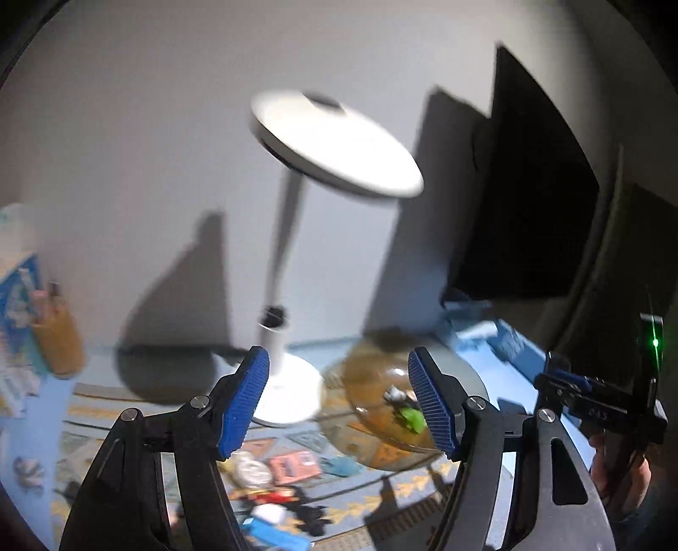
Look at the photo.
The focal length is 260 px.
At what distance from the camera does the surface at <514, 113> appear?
0.318 meters
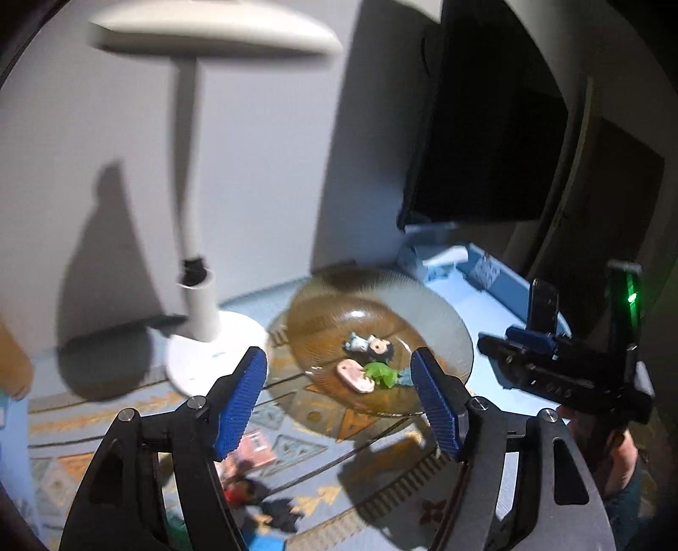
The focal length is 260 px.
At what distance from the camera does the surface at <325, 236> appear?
0.452 meters
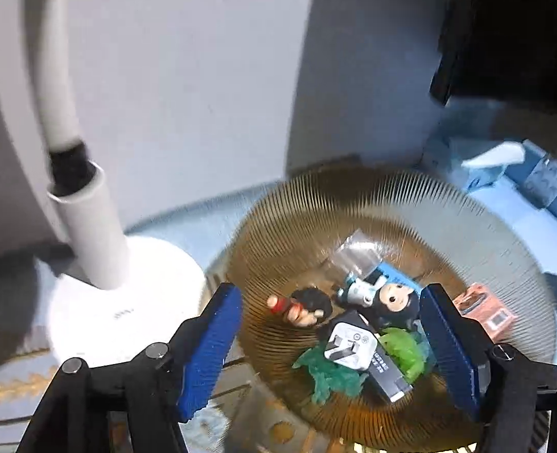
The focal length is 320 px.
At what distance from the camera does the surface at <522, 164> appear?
0.425 meters
